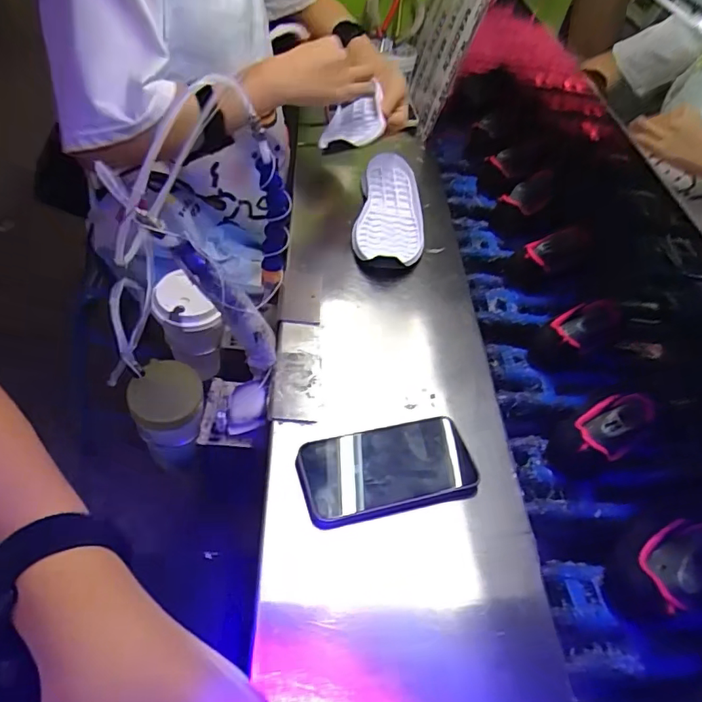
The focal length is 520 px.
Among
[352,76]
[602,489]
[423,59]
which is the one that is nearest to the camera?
[602,489]

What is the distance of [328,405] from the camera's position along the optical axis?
0.529 metres

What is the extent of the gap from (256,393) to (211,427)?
2.44 inches

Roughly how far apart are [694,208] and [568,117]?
0.521 meters

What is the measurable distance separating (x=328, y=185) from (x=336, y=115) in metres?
0.297

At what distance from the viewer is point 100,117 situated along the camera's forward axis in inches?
19.89

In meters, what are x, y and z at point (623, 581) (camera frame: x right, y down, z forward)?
(0.255, 0.216, 0.481)

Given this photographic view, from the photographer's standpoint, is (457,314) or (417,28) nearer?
(457,314)

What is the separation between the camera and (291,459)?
0.515m

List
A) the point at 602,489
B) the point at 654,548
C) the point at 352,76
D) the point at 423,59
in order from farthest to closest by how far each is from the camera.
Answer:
the point at 423,59, the point at 352,76, the point at 602,489, the point at 654,548

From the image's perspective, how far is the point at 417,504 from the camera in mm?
465

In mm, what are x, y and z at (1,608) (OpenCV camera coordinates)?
(-149, 110, 218)

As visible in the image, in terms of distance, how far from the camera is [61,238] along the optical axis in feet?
4.551

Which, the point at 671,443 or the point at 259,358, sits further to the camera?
the point at 671,443

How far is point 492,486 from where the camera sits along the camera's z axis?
1.628 ft

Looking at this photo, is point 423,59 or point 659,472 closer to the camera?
point 659,472

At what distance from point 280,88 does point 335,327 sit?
11.25 inches

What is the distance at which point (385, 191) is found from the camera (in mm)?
807

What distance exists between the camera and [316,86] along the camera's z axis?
0.620 meters

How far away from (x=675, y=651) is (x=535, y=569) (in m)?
0.141

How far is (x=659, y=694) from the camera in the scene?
0.430 metres

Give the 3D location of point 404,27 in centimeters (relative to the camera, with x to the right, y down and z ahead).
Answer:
(11.1, -67.4, 108.5)

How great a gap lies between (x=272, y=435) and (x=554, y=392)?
14.21 inches
